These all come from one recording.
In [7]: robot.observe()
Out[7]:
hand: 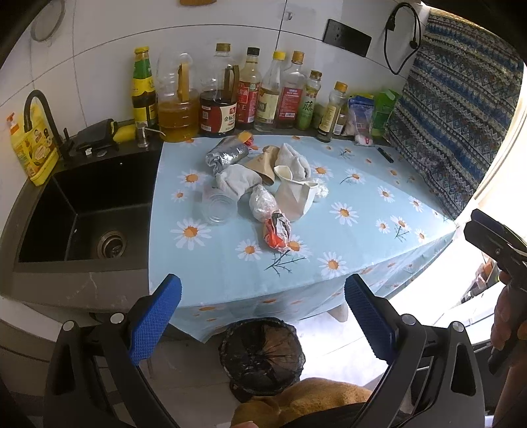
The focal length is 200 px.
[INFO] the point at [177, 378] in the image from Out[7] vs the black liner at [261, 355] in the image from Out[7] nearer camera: the black liner at [261, 355] in the image from Out[7]
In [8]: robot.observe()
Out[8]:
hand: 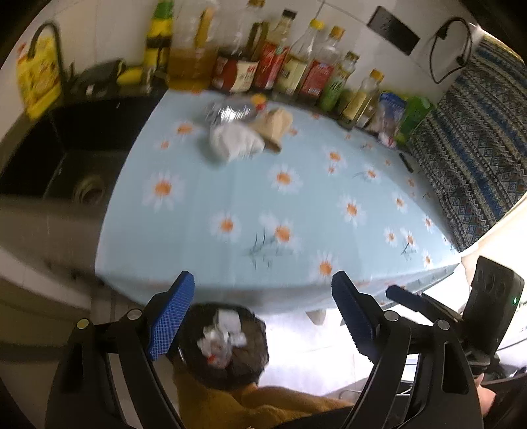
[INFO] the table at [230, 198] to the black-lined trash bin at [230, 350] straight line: 19.2 inches
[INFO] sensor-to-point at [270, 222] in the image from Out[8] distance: 10.8 inches
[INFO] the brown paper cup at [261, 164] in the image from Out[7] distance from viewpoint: 15.5 inches
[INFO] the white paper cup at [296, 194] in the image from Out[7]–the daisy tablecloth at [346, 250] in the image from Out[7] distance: 5.5 inches
